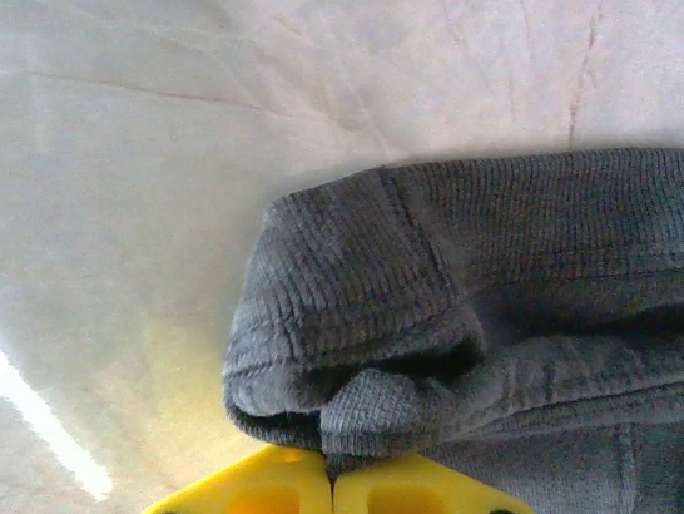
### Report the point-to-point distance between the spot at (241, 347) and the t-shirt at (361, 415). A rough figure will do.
2 cm

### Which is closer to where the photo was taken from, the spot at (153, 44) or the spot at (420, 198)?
the spot at (153, 44)

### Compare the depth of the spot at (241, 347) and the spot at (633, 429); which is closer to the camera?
the spot at (241, 347)

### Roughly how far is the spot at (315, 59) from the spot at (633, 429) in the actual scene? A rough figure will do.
11 cm

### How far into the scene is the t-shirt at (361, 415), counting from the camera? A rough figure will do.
7 cm

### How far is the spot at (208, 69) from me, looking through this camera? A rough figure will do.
7 cm

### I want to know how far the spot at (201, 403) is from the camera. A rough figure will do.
9 cm

